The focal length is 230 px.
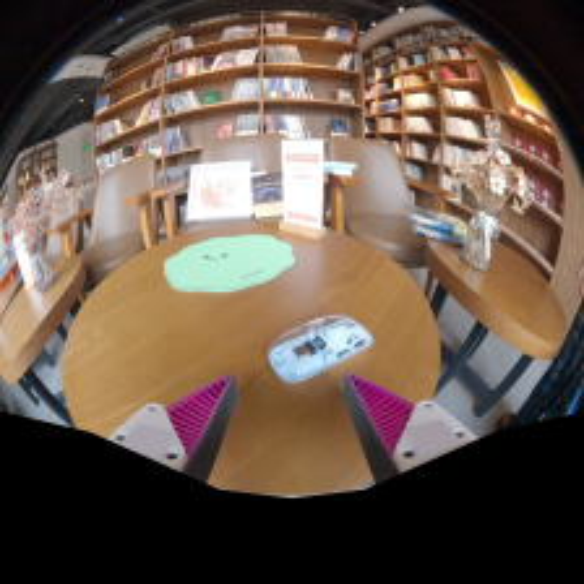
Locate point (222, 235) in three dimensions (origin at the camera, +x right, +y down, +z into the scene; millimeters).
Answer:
(-163, -130, 509)

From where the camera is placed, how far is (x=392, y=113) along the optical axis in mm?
2374

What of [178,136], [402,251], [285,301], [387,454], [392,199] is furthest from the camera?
[178,136]

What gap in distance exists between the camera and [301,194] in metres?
0.473

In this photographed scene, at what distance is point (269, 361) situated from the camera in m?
0.231

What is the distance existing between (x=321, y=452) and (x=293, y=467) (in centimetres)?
2.7

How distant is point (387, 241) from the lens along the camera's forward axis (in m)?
0.752

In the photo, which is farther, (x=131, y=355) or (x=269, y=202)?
(x=269, y=202)

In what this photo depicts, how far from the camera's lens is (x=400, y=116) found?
2326 millimetres

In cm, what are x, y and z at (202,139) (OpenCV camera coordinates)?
(-86.1, -144.7, 168.8)

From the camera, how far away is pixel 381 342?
24.9 cm

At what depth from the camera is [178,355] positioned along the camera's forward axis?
0.754 ft

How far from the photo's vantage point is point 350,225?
0.887 meters

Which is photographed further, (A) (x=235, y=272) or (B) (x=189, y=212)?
(B) (x=189, y=212)

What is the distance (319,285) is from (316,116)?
2175 millimetres

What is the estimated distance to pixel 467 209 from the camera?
1.665 metres

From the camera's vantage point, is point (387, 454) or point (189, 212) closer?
point (387, 454)

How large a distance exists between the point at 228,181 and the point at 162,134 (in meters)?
1.255

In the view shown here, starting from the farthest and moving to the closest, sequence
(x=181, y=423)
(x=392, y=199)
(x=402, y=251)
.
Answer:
(x=392, y=199) > (x=402, y=251) > (x=181, y=423)

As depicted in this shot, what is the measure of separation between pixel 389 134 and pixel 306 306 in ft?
12.348

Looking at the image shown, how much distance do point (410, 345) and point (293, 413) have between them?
0.522ft

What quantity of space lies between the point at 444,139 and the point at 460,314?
1.938 metres

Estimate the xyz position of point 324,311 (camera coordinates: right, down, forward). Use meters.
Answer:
(0.042, 0.027, 0.296)
